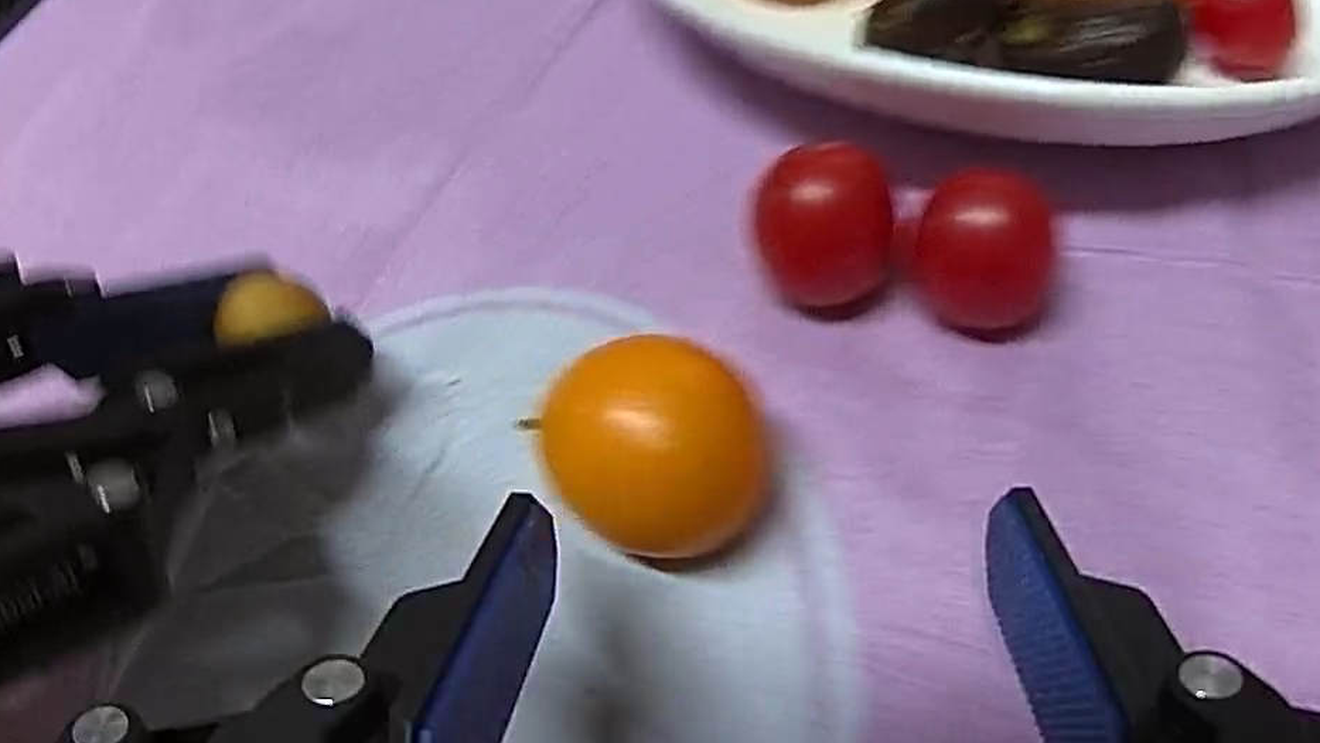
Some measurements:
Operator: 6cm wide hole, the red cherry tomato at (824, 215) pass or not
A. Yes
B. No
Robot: A
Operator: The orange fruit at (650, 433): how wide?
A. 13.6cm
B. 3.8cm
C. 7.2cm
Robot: B
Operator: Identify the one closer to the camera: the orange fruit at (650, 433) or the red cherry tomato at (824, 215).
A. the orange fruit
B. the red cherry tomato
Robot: A
